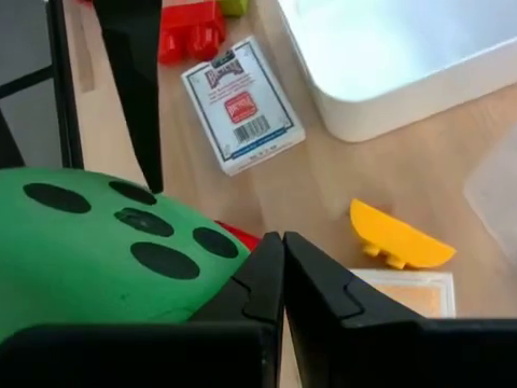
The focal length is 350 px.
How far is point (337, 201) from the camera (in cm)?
25.0
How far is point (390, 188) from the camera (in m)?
0.243
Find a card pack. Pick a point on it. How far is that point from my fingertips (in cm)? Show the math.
Where the fingertips would meet: pixel (288, 252), depth ≈ 10.9 cm
Card pack: pixel (239, 104), depth ≈ 26.9 cm
Forward = object depth - fingertip depth = 26.9 - 10.9 = 16.0 cm
Right of the fingertips ≈ -2.2 cm
Down from the fingertips ≈ -8.6 cm
Total distance = √(forward² + right² + down²) = √(16.0² + (-2.2)² + (-8.6)²) = 18.3 cm
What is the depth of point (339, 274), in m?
0.076
